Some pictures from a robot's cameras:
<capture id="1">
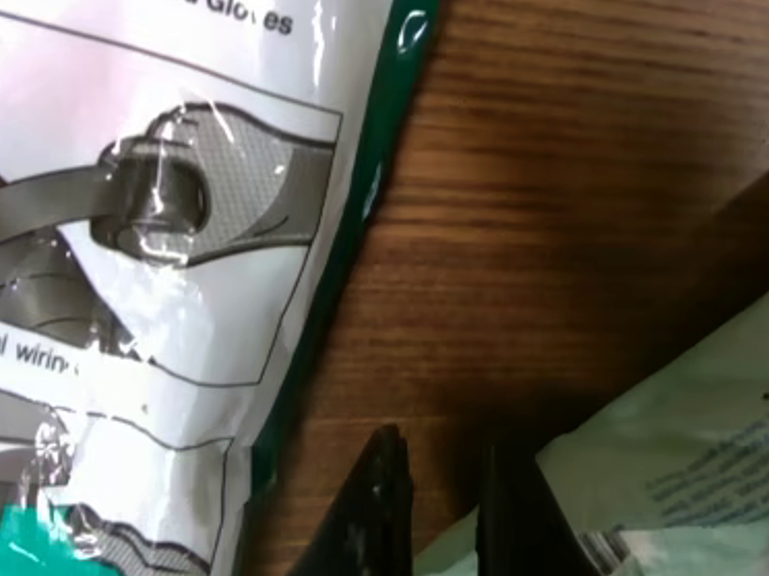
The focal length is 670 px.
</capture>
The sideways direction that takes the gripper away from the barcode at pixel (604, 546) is left.
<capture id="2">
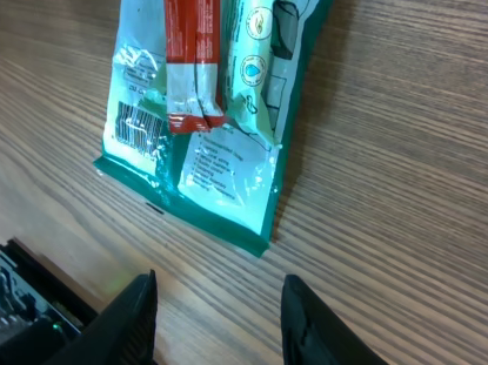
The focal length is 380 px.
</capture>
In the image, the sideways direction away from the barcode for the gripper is right.
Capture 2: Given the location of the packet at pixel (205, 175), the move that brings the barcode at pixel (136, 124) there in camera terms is 45mm right, 32mm down and 16mm back.
